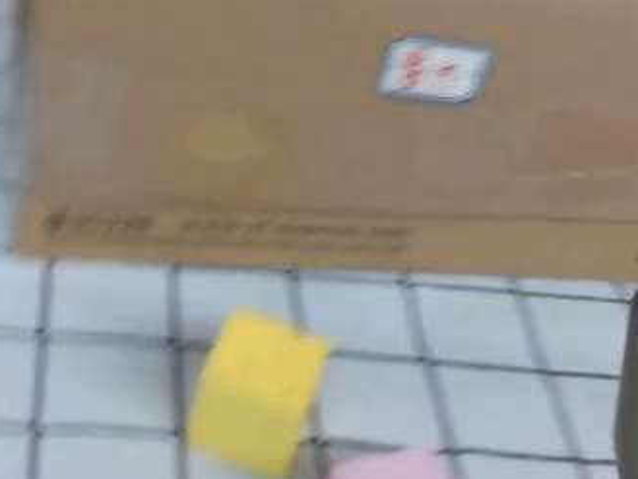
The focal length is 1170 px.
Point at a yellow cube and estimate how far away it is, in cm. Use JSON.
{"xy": [256, 390], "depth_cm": 36.8}
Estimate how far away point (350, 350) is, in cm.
43.6
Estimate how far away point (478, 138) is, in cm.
42.6
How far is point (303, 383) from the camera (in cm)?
37.4
